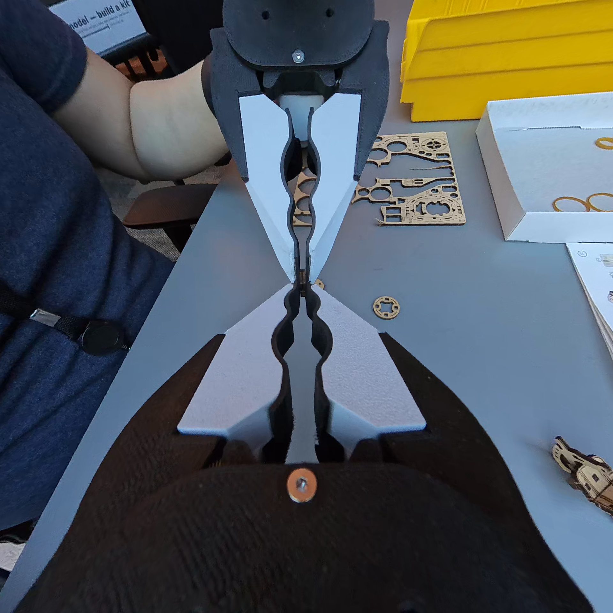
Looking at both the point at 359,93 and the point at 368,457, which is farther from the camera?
the point at 359,93

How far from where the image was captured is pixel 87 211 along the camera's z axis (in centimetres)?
24.0

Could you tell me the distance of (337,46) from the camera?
0.125m

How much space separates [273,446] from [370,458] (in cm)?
14.4

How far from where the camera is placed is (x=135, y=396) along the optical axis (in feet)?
0.700

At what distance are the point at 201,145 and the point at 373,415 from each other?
1.102 ft

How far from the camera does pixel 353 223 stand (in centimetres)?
27.6

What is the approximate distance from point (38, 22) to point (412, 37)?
0.444 m

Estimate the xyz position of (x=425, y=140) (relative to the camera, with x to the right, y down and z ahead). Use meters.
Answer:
(0.151, -0.212, 0.327)

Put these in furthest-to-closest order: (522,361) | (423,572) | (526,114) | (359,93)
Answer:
(526,114) → (522,361) → (359,93) → (423,572)

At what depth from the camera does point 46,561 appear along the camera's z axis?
0.166 m

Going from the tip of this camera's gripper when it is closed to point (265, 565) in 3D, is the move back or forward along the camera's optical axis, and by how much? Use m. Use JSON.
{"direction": "back", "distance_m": 0.112}

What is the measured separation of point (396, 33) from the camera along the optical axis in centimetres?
52.6

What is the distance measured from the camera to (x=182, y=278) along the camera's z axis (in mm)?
271

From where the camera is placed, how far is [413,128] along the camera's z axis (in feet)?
1.142

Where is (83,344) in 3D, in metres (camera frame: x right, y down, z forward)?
(-0.183, 0.031, 0.211)

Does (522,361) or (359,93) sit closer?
(359,93)

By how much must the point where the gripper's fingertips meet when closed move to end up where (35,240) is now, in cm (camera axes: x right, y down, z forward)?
(-20.3, -3.7, 4.1)

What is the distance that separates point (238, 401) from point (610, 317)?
0.882 feet

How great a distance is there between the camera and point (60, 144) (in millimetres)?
221

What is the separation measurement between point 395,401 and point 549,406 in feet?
0.569

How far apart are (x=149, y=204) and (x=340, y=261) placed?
0.436m

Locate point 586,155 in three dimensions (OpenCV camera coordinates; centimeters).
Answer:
(30.3, -16.4, 27.8)

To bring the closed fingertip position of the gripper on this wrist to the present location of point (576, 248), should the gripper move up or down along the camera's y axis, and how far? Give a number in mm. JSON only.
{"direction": "up", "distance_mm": 37}

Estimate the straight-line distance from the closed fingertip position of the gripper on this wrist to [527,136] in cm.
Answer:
36.0

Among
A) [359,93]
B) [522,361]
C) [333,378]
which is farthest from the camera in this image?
[522,361]

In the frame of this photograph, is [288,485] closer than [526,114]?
Yes
